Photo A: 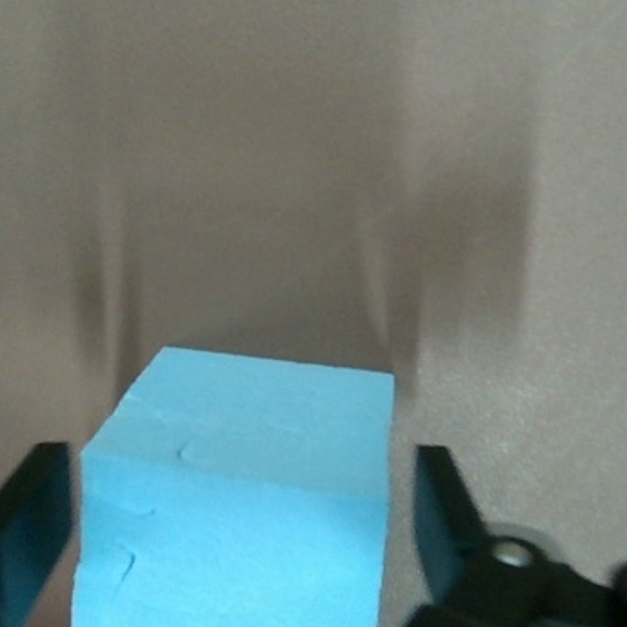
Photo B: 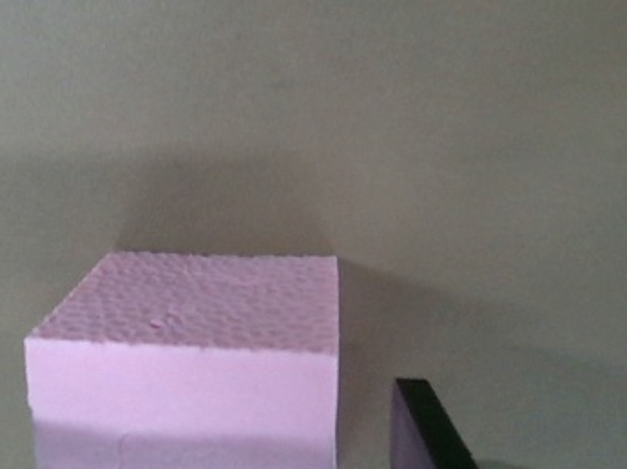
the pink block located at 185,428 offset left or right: 0.3 centimeters right
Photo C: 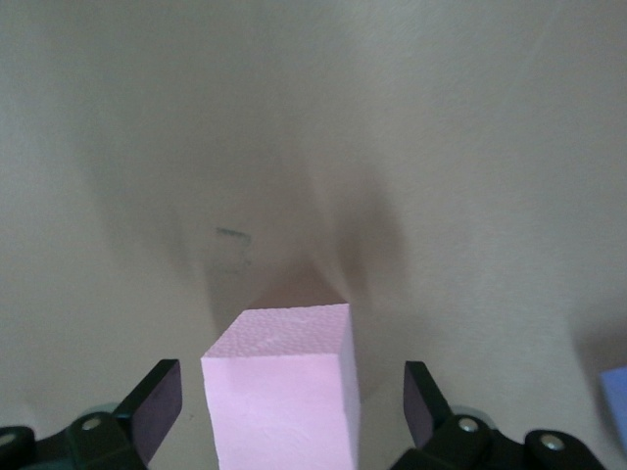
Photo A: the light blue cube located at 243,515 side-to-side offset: 0.3 centimeters right
